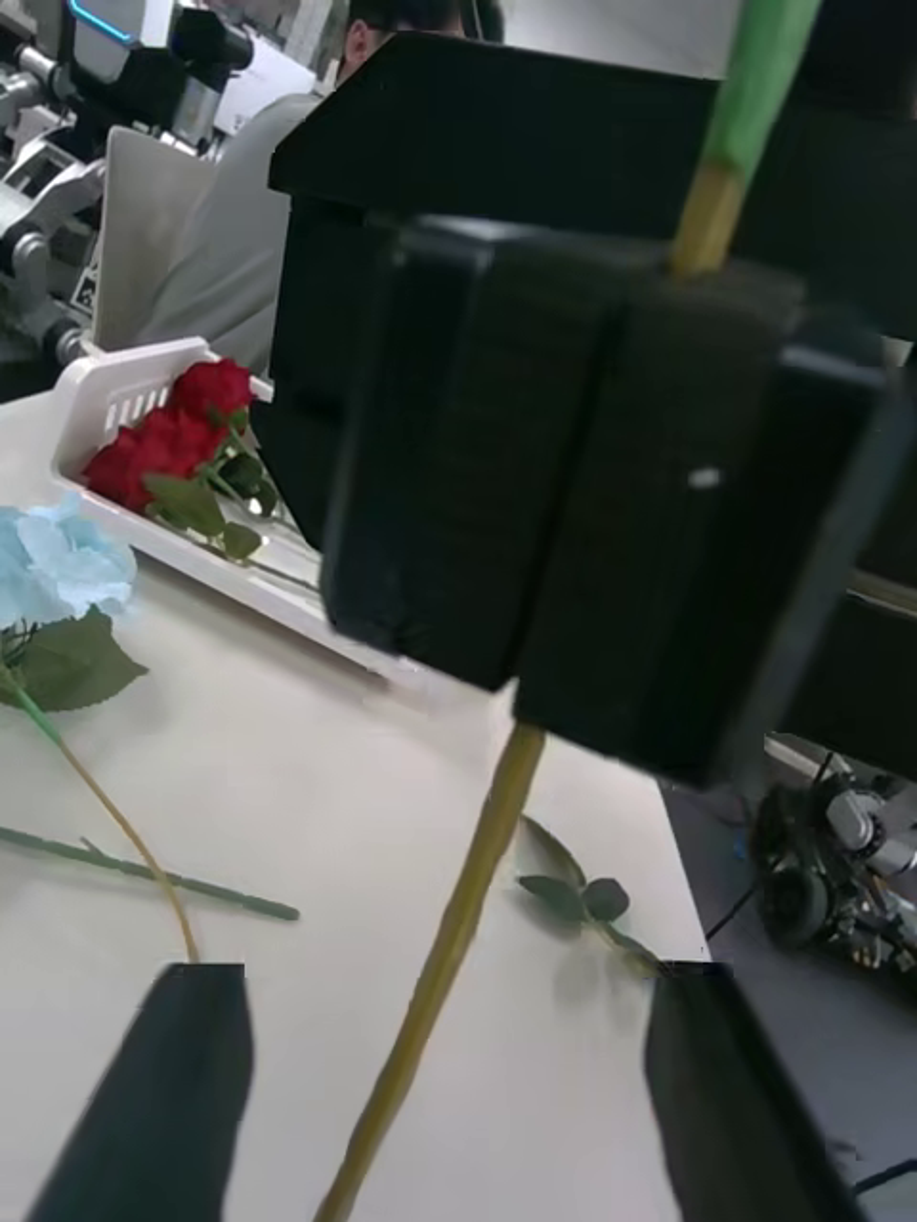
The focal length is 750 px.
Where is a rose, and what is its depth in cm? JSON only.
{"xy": [205, 388], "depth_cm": 69.9}
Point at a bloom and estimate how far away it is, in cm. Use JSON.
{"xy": [42, 566], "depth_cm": 36.7}
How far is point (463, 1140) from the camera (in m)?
0.346
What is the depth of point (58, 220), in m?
1.871
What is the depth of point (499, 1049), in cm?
39.7
